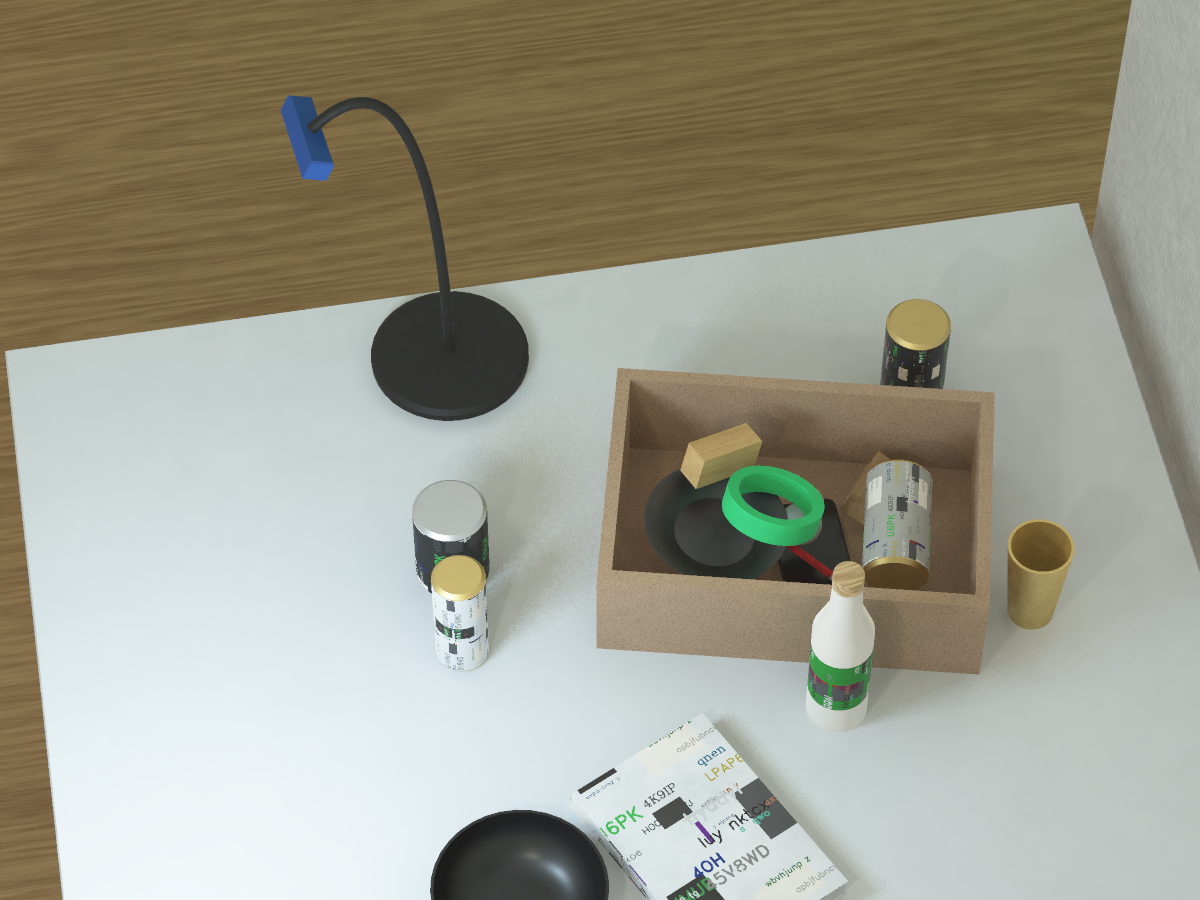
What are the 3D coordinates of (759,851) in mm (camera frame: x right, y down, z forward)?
(152, 382, 3543)

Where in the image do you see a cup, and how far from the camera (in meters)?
(1037, 571), 3.625 meters

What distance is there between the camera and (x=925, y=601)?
3596 millimetres

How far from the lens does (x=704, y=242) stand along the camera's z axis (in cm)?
506.8

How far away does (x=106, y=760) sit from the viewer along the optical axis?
11.909 ft

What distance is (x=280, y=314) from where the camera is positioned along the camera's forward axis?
3.96 meters

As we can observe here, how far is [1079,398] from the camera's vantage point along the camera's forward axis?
389.0cm

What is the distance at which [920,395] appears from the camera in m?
3.74

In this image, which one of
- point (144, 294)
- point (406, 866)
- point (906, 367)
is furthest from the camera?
point (144, 294)

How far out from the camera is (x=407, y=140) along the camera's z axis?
3.61 metres

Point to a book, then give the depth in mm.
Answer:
[702,825], 3560 mm

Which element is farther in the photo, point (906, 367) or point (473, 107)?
point (473, 107)

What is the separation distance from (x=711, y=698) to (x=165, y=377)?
690 millimetres

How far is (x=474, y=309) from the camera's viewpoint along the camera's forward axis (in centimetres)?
393.6

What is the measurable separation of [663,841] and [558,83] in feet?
6.27

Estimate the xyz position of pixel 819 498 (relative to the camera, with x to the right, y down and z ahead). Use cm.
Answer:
(21.7, 4.8, 368.5)

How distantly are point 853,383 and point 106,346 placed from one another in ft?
2.61

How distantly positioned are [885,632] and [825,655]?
11.5 centimetres

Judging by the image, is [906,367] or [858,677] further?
[906,367]
